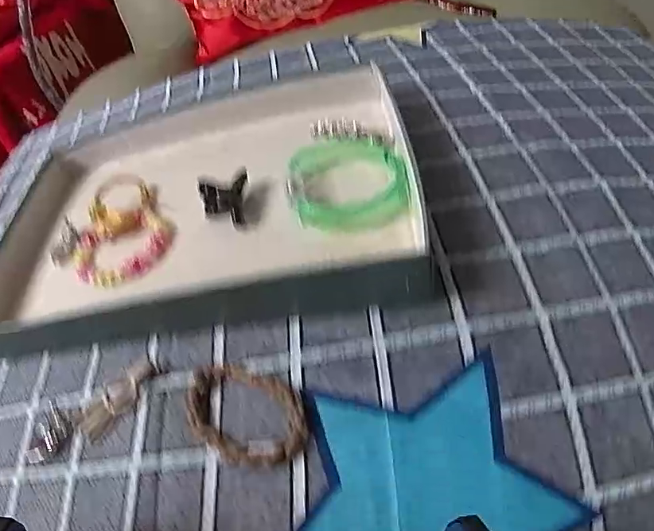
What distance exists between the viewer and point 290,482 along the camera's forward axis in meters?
0.18

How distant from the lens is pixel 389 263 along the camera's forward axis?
0.693 ft

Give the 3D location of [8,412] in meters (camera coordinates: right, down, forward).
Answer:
(-0.190, 0.081, 0.239)

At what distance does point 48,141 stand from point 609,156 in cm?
56.7

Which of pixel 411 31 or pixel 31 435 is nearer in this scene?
pixel 31 435

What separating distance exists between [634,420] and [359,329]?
0.14 m

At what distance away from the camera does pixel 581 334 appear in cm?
20.5

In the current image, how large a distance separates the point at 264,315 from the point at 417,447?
9.9 cm

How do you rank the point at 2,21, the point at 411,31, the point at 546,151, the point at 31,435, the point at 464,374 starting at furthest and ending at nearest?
1. the point at 2,21
2. the point at 411,31
3. the point at 546,151
4. the point at 31,435
5. the point at 464,374

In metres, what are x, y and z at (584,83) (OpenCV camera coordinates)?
(0.222, -0.166, 0.357)

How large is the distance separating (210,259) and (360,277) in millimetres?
103

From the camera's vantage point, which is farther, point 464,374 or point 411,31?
point 411,31

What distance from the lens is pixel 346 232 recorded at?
0.897 ft

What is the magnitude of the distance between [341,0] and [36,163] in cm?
60.8

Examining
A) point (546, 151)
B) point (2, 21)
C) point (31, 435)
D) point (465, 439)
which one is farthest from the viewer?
point (2, 21)

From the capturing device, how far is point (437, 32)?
462mm

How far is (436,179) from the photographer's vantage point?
296 mm

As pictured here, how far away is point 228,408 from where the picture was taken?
0.699ft

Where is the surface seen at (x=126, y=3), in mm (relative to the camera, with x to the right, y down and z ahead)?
(-432, -668, 1002)

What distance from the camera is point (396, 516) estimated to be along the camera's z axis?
166 millimetres

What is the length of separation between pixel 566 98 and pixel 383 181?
0.18 m

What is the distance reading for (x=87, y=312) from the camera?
0.23 metres

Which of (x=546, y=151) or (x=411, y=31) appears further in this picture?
(x=411, y=31)
